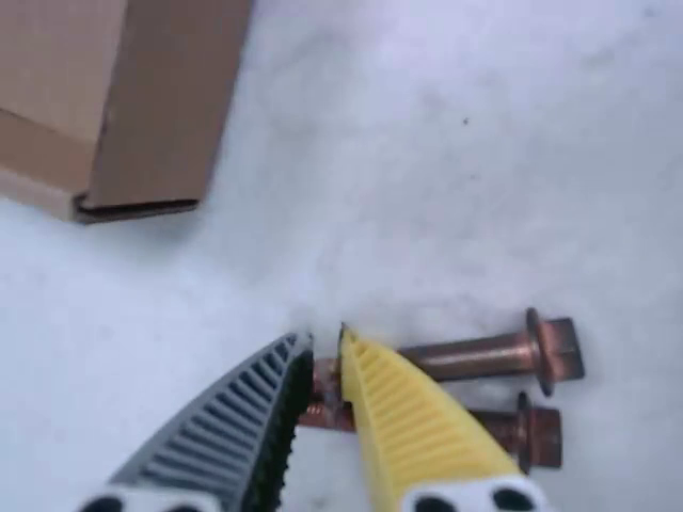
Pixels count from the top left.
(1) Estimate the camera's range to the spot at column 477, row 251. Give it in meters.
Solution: It's 0.121 m away.
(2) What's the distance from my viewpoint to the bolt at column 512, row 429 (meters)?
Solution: Roughly 0.118 m from the viewpoint.
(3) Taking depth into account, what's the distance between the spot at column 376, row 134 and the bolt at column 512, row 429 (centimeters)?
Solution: Best guess: 8.1 cm.
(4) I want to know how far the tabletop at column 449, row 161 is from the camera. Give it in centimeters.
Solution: Roughly 11.8 cm.
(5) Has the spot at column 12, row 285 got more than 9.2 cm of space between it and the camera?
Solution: yep
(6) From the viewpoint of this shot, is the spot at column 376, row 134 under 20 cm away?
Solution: yep
